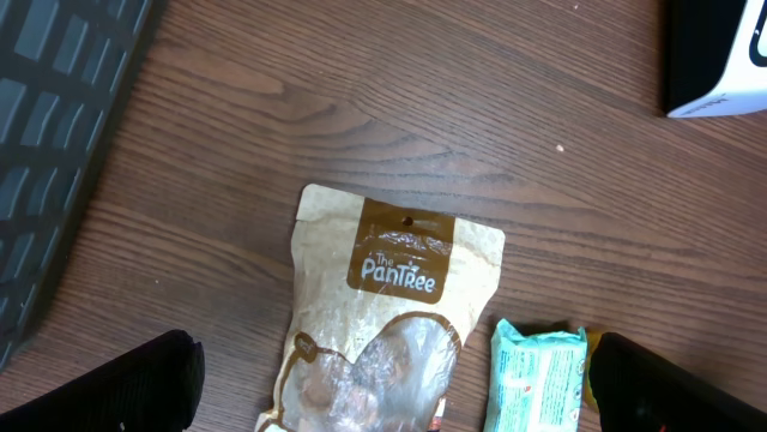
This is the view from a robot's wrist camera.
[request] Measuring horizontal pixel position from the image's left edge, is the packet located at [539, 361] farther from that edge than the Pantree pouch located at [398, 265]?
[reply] yes
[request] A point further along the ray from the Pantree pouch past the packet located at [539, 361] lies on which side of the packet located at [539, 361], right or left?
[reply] right
